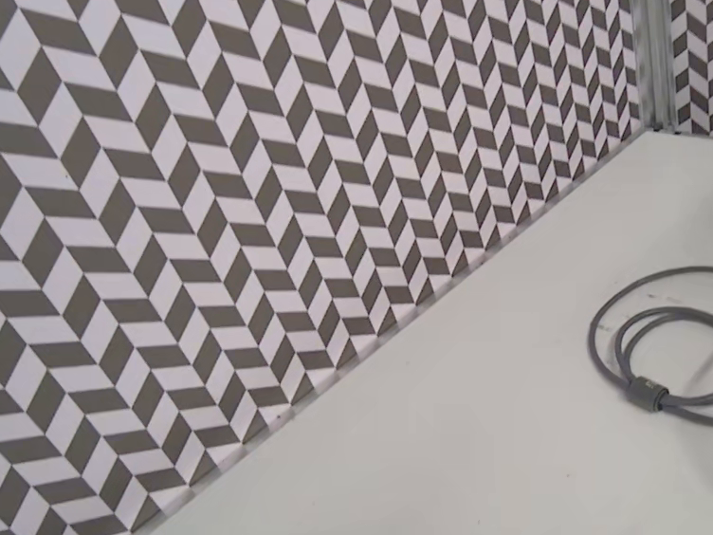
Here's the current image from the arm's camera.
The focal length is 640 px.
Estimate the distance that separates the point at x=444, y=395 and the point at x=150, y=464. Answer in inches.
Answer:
Best guess: 9.3 inches.
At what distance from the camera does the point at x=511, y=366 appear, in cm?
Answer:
49.4 centimeters.
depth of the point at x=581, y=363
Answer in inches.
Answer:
It's about 18.4 inches away.
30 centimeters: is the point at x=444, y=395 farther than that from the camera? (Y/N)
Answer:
Y
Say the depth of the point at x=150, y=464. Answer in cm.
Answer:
Around 52.5 centimeters.
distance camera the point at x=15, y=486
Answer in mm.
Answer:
About 476 millimeters from the camera.
